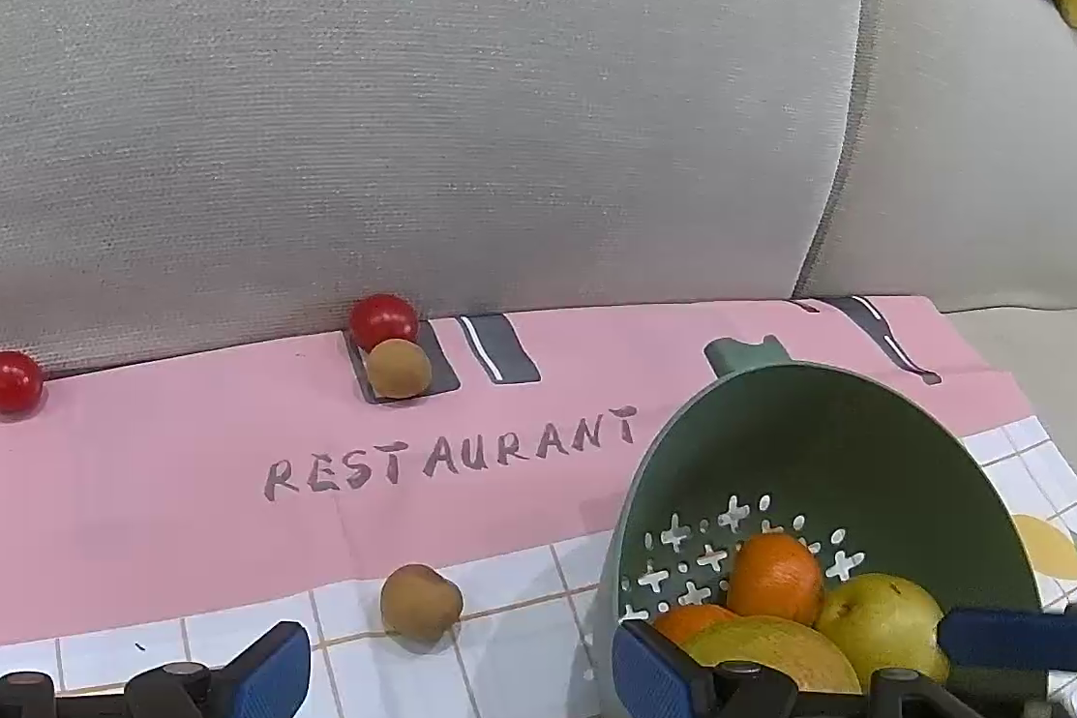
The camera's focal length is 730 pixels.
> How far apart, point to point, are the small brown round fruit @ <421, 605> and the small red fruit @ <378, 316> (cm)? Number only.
14.3
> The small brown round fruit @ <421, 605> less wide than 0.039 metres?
Yep.
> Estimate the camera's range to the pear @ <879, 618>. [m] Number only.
0.239
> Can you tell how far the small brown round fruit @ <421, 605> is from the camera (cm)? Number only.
24.5
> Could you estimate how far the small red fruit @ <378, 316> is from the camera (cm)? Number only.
32.6
